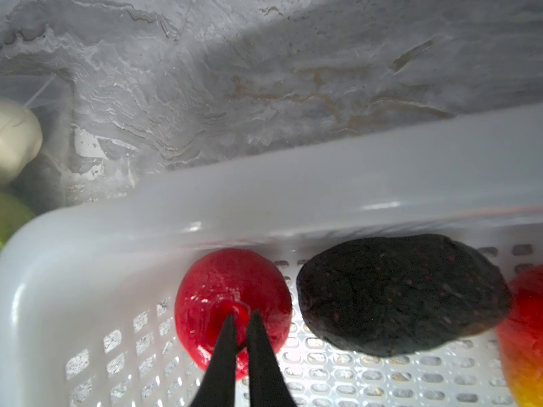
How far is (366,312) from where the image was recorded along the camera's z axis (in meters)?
0.101

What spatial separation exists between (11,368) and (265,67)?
17.7cm

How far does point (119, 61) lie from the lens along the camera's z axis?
0.160 metres

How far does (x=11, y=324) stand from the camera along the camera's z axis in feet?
0.204

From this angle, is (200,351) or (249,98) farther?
(249,98)

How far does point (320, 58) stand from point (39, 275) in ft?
0.553

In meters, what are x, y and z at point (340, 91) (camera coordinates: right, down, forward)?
(0.042, -0.065, 0.146)

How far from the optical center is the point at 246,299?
0.104 meters

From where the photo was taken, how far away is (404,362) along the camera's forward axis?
0.490 ft

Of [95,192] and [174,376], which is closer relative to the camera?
[174,376]

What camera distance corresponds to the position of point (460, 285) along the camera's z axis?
10.3cm

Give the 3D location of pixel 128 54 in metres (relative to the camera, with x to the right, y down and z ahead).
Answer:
(-0.110, -0.107, 0.159)

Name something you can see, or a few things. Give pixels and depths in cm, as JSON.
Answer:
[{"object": "red fruit", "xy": [221, 278], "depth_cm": 10.6}]

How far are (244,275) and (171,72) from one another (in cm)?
14.4

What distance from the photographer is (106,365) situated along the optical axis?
0.281ft

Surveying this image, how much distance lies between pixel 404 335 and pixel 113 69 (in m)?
0.238

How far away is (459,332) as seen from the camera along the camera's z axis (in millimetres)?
103

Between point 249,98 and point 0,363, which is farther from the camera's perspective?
point 249,98
